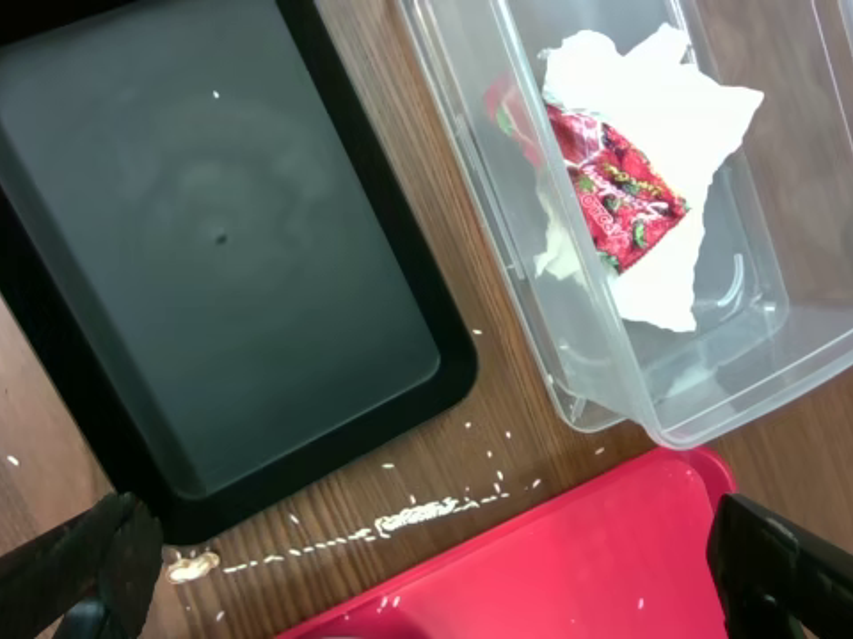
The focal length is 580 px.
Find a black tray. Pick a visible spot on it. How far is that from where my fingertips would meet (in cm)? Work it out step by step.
Where the fingertips would meet: at (428, 525), depth ≈ 9.5 cm
Black tray: at (182, 212), depth ≈ 30.5 cm
Forward = object depth − fingertip depth = 30.5 − 9.5 = 21.0 cm
Right of the fingertips ≈ -13.3 cm
Down from the fingertips ≈ -9.2 cm
Total distance = √(forward² + right² + down²) = √(21.0² + (-13.3)² + (-9.2)²) = 26.5 cm
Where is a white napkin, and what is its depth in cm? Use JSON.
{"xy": [644, 91], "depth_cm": 33.3}
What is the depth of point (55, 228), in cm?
29.0
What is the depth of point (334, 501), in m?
0.333
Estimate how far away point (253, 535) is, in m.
0.321
